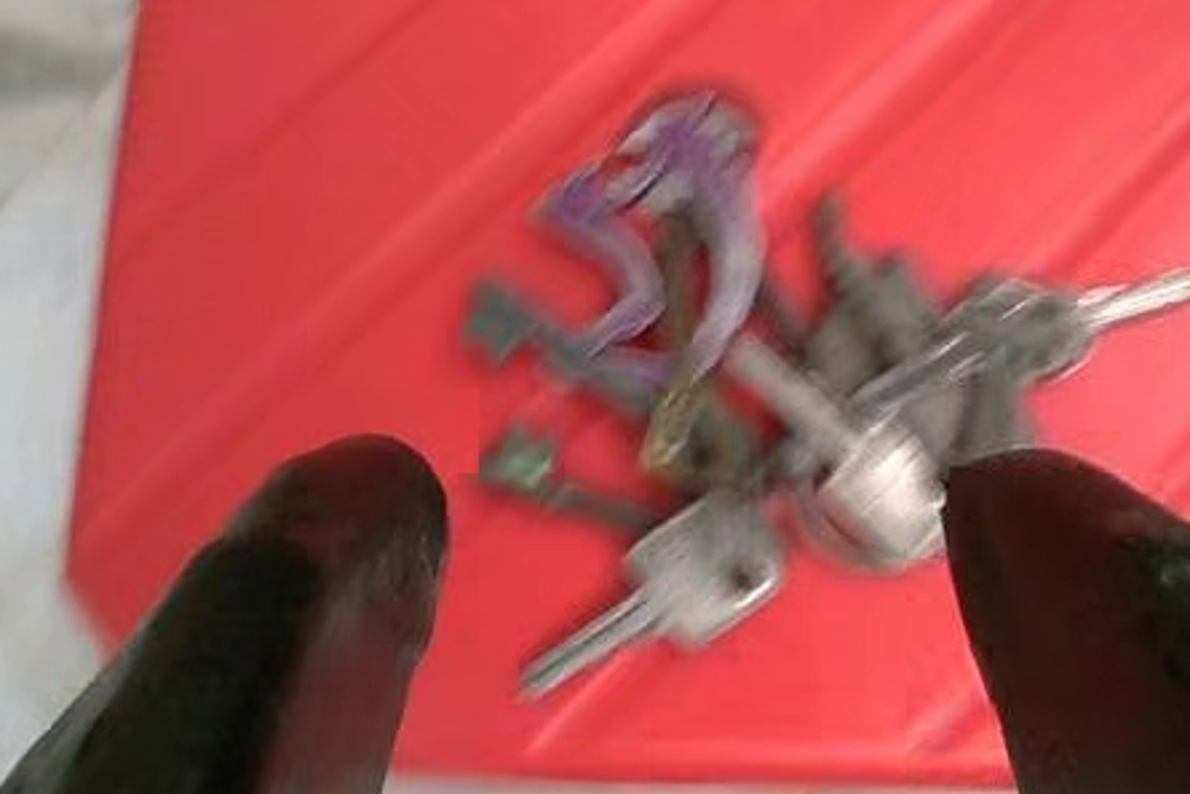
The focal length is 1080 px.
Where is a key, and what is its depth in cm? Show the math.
Location: (712, 562)
Opposite edges: (519, 693), (768, 527)
Apparent size = √((768 − 519)² + (693 − 527)²) = 299 px
Real size ≈ 5.7 cm
Distance from the camera = focal length × real size / apparent size = 1080 × 5.7 / 299 = 20.6 cm
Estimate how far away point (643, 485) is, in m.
0.213
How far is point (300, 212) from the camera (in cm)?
23.3
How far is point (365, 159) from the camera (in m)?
0.235
